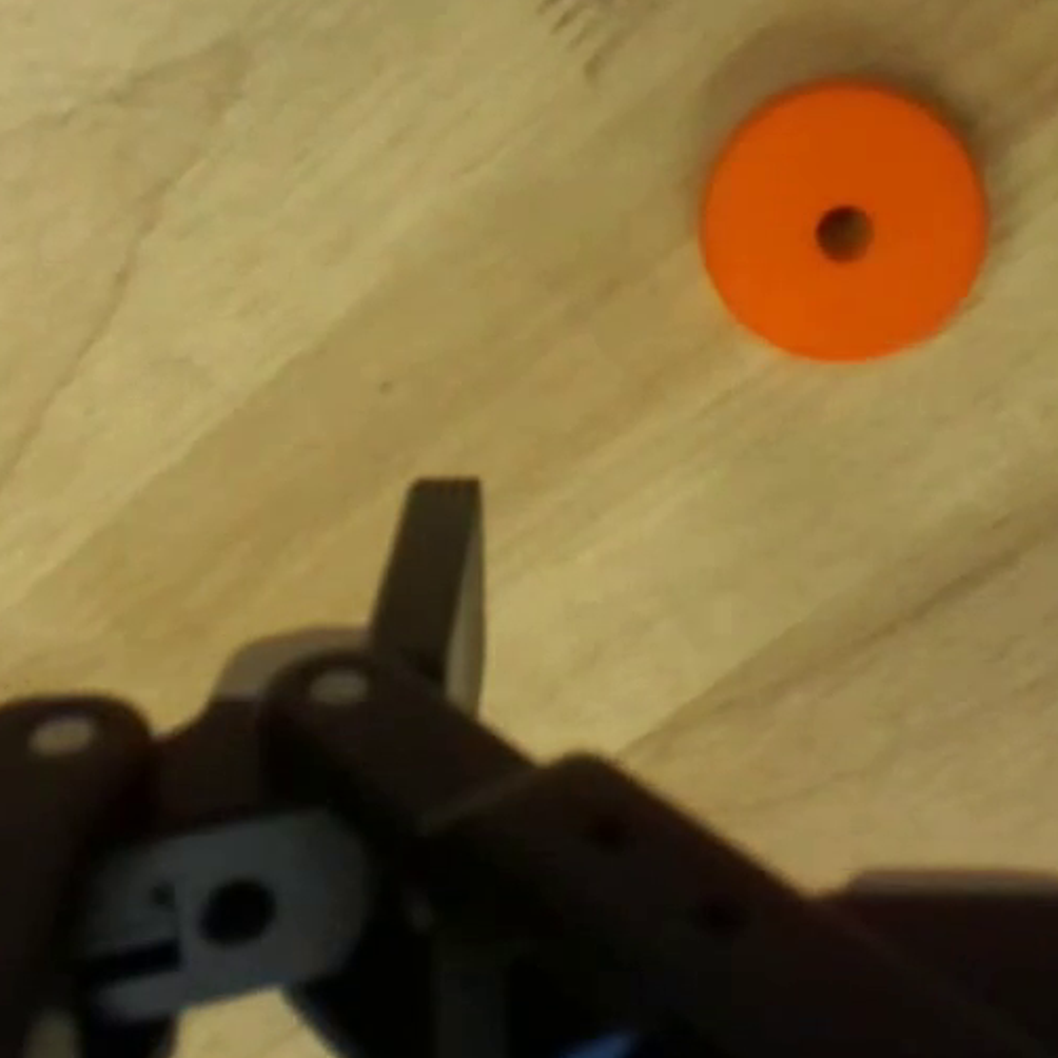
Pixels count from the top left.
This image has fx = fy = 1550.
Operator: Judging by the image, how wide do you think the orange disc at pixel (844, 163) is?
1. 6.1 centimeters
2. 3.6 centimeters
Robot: 2
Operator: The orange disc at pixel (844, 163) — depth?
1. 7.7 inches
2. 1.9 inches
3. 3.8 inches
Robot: 1
